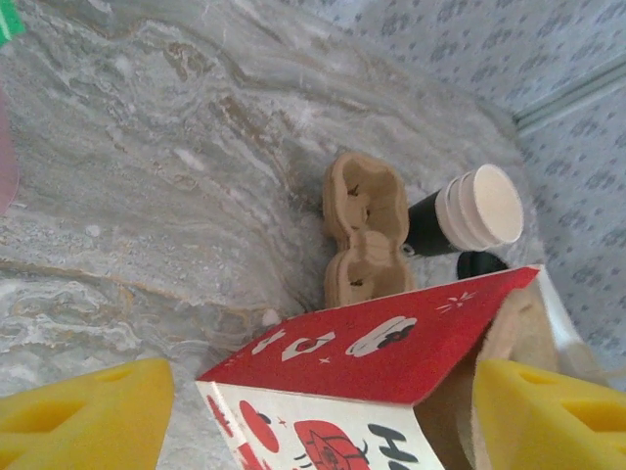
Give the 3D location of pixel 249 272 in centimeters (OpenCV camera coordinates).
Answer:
(-6.8, 3.7, 38.7)

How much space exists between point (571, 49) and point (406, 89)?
325 millimetres

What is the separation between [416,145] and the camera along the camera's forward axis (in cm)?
59.8

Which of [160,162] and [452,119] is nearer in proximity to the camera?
[160,162]

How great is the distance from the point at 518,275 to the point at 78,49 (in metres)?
0.412

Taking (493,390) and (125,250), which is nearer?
(493,390)

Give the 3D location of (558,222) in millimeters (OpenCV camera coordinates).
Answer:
(499, -27, 787)

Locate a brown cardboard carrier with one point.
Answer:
(364, 230)

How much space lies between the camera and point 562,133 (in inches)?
31.48

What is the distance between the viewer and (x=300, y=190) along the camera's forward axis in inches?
17.79

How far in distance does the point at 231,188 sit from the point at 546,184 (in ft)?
2.357

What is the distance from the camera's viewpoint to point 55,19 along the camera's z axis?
0.351 meters

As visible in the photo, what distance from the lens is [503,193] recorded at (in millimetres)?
423

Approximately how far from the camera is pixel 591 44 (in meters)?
0.669

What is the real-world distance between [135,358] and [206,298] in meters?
0.077

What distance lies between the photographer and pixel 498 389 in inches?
3.19

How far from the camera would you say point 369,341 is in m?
0.187

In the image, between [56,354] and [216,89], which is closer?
[56,354]
